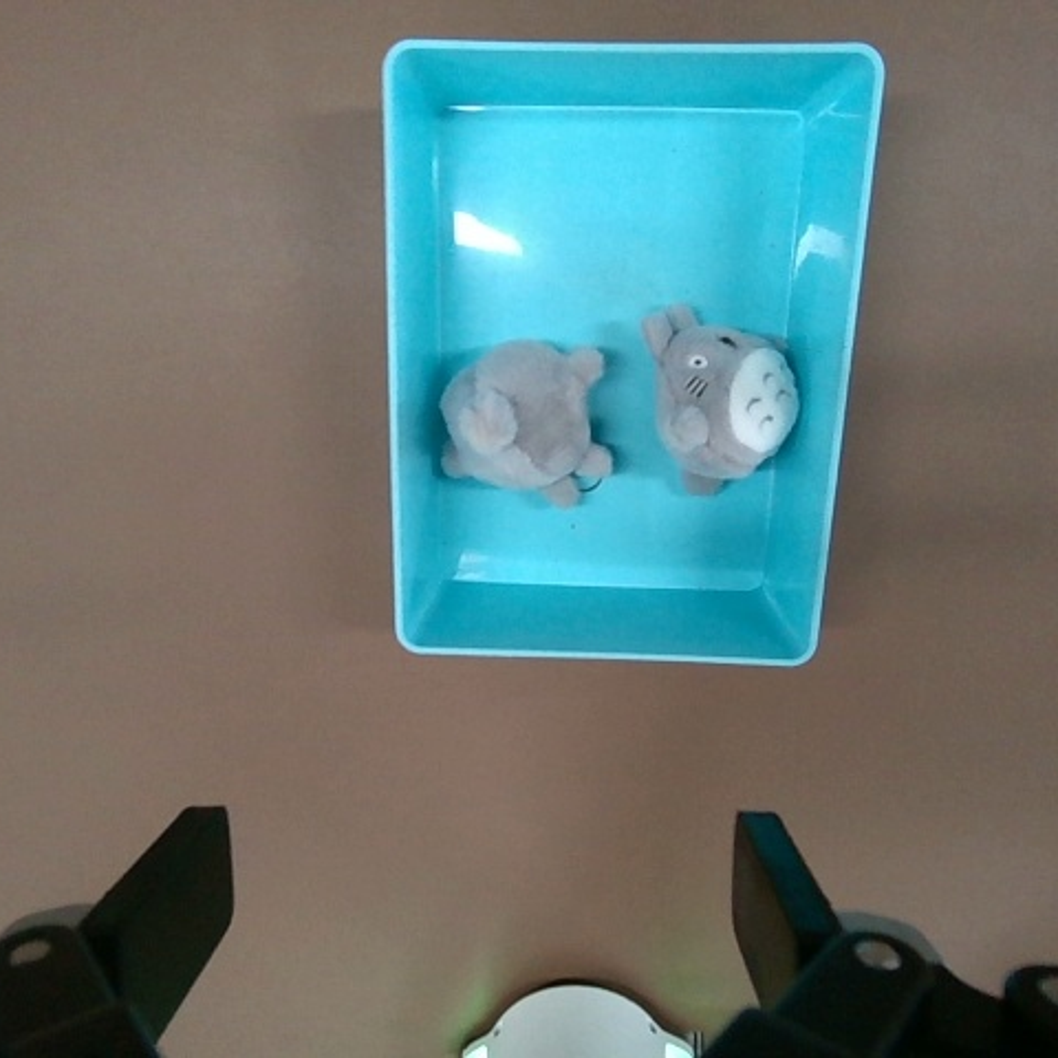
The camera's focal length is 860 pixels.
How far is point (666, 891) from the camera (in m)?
0.654
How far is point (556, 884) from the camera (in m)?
0.655
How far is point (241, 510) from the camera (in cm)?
58.3
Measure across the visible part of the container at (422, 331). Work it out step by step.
Actual size ≈ 32.5 cm
Edge pixels: (627, 658), (634, 45)
Size in pixels = √((634 − 627)² + (658 − 45)²) = 613 px
